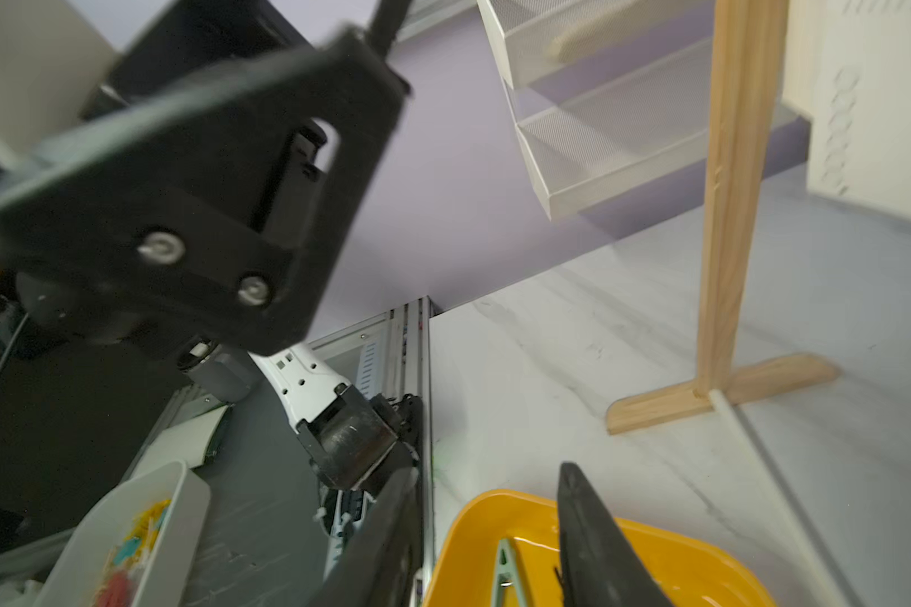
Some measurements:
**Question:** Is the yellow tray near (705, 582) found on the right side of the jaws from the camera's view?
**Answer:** Yes.

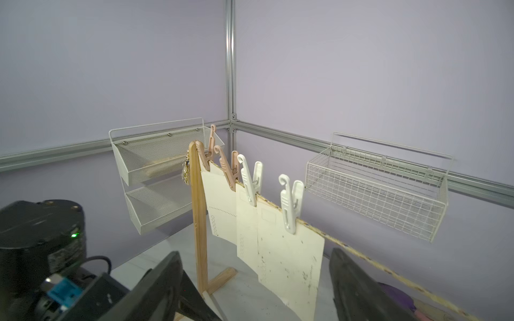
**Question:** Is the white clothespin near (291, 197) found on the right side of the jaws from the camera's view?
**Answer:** Yes.

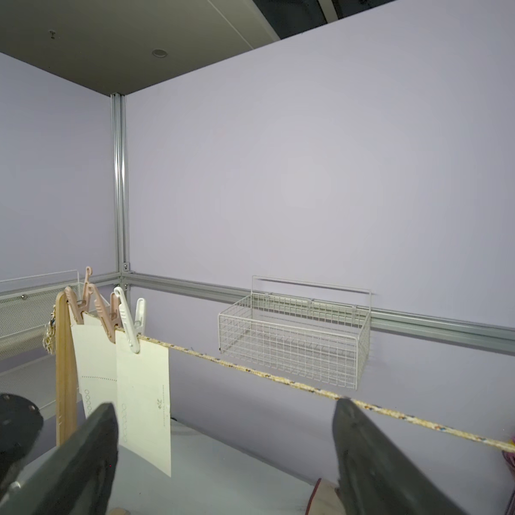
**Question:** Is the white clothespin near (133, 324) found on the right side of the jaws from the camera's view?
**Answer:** No.

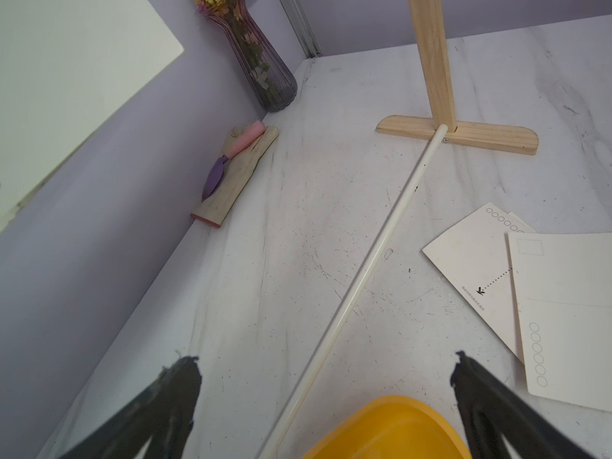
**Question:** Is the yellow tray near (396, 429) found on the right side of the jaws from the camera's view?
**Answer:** Yes.

